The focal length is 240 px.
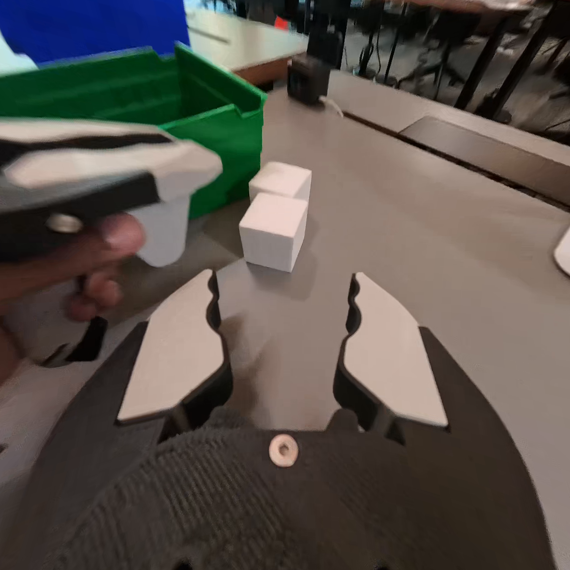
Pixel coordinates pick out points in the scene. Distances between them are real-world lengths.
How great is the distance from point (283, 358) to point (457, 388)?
13.5cm

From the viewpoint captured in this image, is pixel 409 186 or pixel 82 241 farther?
pixel 409 186

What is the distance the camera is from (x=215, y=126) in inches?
8.37

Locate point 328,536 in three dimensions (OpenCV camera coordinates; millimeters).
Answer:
(7, 42, 40)

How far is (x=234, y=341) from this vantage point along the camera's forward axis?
0.198 m

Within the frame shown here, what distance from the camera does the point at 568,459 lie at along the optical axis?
0.155 metres

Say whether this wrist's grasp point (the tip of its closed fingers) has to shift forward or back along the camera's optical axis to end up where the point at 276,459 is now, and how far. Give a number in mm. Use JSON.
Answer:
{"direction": "back", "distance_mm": 95}

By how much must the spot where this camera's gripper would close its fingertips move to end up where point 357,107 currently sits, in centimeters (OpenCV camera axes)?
(13.6, -32.6, 30.2)

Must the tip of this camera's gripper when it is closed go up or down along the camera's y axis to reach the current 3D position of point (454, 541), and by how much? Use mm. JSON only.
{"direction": "down", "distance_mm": 49}

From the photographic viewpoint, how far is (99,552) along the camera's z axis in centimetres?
3.8

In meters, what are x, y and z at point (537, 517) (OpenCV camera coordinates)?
(0.048, 0.044, 0.045)

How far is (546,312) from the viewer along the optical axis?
0.214 meters

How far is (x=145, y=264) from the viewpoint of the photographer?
24.1 centimetres

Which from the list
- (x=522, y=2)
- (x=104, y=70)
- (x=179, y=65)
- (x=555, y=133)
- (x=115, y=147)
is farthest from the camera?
(x=555, y=133)

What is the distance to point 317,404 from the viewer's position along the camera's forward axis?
0.172 meters

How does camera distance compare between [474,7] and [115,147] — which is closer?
[115,147]

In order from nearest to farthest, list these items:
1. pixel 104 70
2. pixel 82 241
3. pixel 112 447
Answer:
pixel 112 447 → pixel 82 241 → pixel 104 70

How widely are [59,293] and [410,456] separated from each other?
0.950 ft

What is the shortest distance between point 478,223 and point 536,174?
0.518 feet

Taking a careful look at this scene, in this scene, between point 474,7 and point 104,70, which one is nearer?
point 104,70

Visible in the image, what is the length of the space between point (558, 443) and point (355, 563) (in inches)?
8.67

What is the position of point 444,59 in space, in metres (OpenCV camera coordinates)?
(1.359, -1.924, 2.041)

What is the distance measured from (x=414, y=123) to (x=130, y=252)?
0.499 metres

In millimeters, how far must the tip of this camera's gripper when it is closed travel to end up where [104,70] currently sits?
358

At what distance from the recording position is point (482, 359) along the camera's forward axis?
19.1 centimetres

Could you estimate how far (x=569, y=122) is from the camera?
1927mm

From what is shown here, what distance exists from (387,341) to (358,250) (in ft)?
0.607
